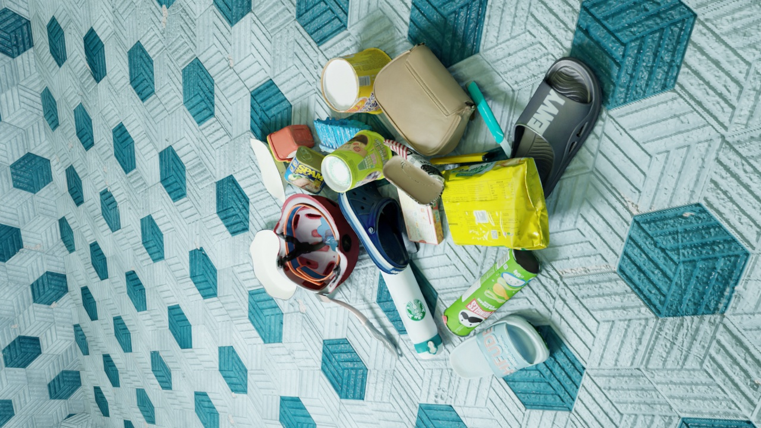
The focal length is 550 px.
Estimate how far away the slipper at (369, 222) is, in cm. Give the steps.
Edges: (356, 187), (407, 267)
Actual size across the view ≈ 20.1 cm
Size in the image = √((407 − 356)² + (267 − 187)²) = 95 px
Distance = focal length × actual size ÷ size in the image = 550 × 20.1 ÷ 95 = 116.4 cm
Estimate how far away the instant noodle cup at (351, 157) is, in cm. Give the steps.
Edges: (324, 182), (384, 138)
Actual size across the view ≈ 15.1 cm
Size in the image = √((384 − 324)² + (182 − 138)²) = 74 px
Distance = focal length × actual size ÷ size in the image = 550 × 15.1 ÷ 74 = 112.2 cm
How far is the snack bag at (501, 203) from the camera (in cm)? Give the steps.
Edges: (442, 204), (546, 205)
Actual size across the view ≈ 18.6 cm
Size in the image = √((546 − 442)² + (205 − 204)²) = 104 px
Distance = focal length × actual size ÷ size in the image = 550 × 18.6 ÷ 104 = 98.4 cm
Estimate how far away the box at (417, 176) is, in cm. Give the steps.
Edges: (384, 142), (444, 188)
Actual size across the view ≈ 14.6 cm
Size in the image = √((444 − 384)² + (188 − 142)²) = 76 px
Distance = focal length × actual size ÷ size in the image = 550 × 14.6 ÷ 76 = 105.7 cm
